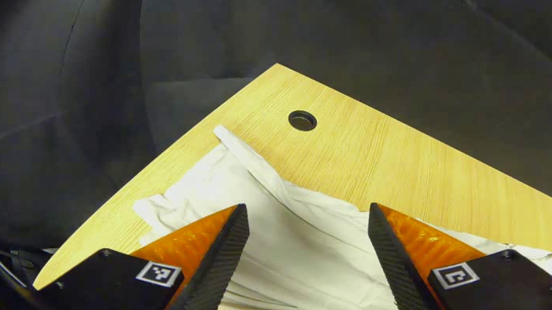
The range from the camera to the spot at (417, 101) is 449 mm.
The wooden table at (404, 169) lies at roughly 452 mm from the camera.
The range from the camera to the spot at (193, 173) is 375 mm.
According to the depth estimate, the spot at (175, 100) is 591 mm from the camera.
